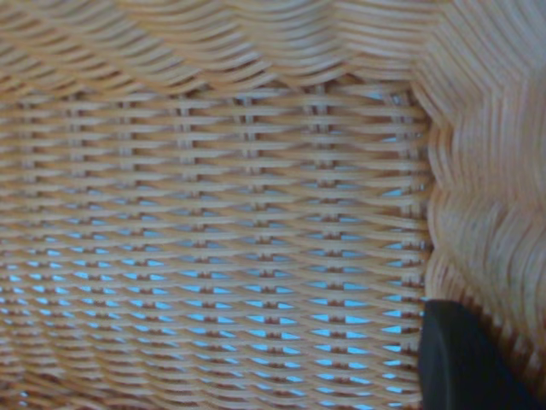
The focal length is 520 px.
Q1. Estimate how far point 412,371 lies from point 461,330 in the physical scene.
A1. 8.0 cm

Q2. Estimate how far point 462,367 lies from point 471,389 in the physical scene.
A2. 0.7 cm

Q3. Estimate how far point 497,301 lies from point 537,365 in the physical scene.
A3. 1.6 cm

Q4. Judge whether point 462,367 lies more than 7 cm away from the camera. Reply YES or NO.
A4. YES

